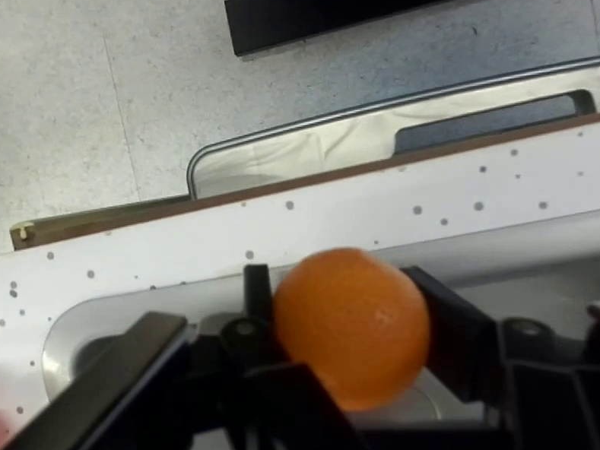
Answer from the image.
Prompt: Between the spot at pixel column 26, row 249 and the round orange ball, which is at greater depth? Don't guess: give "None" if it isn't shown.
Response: The spot at pixel column 26, row 249

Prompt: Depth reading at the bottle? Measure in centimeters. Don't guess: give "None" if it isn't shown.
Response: None

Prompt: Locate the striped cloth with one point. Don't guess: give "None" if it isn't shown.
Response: None

